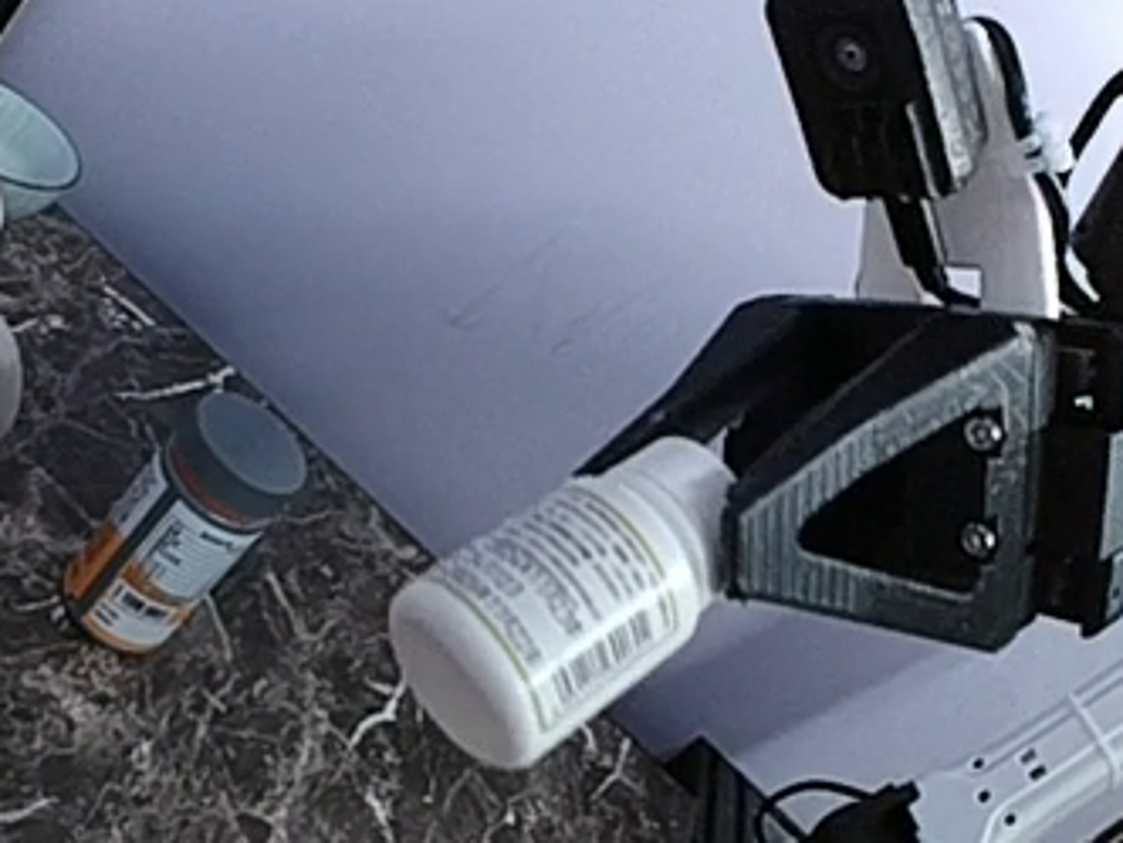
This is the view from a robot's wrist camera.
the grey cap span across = 48 mm
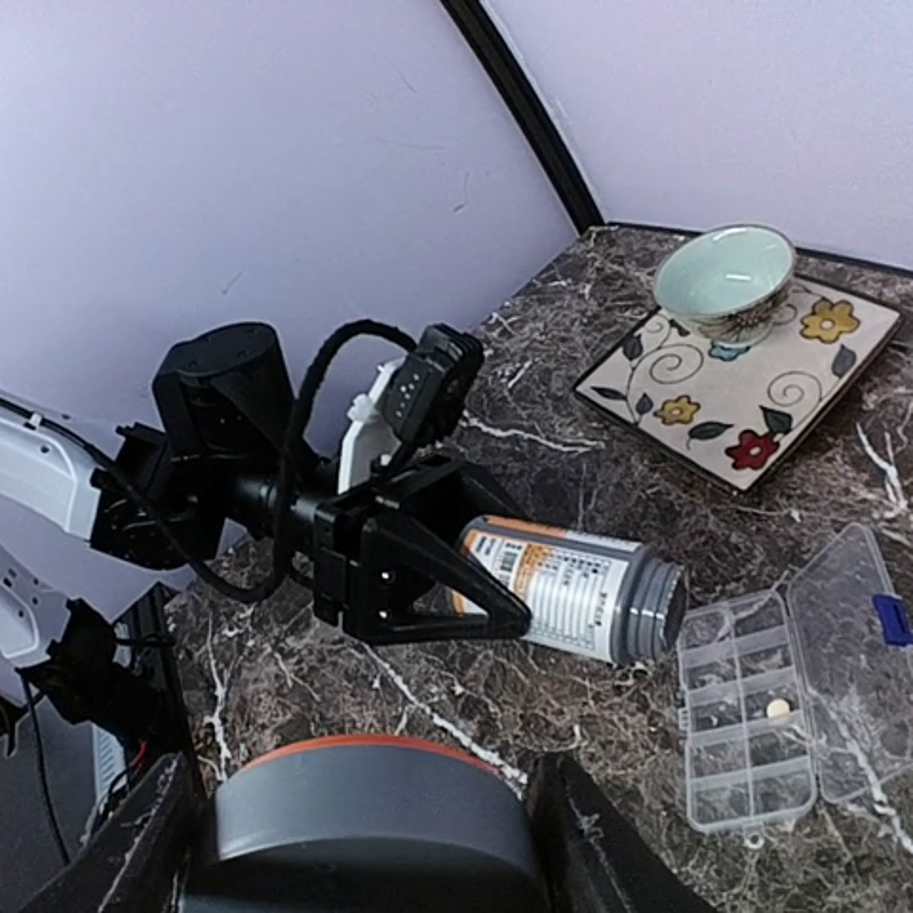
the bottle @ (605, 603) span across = 51 mm
